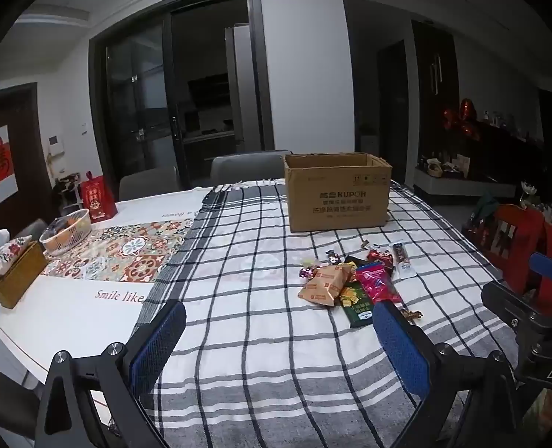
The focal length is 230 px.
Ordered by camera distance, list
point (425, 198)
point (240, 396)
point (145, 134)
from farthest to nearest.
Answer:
1. point (425, 198)
2. point (145, 134)
3. point (240, 396)

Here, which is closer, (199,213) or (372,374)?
(372,374)

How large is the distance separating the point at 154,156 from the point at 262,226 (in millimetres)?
1634

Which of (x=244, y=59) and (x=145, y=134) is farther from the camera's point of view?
(x=145, y=134)

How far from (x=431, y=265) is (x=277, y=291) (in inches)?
12.07

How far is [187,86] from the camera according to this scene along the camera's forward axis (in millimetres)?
2538

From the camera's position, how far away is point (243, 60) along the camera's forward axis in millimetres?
1404

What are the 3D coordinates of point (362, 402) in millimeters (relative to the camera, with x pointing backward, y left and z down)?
(-179, -96, 197)

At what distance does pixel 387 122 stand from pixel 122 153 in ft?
11.440

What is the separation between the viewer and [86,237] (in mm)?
639

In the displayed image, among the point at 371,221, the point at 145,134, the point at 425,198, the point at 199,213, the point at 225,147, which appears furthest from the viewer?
the point at 225,147

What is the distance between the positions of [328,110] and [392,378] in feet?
5.310

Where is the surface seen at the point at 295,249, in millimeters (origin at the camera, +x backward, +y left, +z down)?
(-465, -41, 52)

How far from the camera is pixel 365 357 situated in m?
0.233

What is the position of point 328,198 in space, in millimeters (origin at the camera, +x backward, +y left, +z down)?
(-476, -112, -55)

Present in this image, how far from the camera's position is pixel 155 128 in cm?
157.9

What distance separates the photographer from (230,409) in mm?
186

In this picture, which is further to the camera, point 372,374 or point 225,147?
point 225,147

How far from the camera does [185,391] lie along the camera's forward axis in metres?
0.204

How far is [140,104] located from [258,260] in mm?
1862

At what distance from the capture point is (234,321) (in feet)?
1.017

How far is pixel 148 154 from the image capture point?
1684 mm

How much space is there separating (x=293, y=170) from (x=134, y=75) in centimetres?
191.1
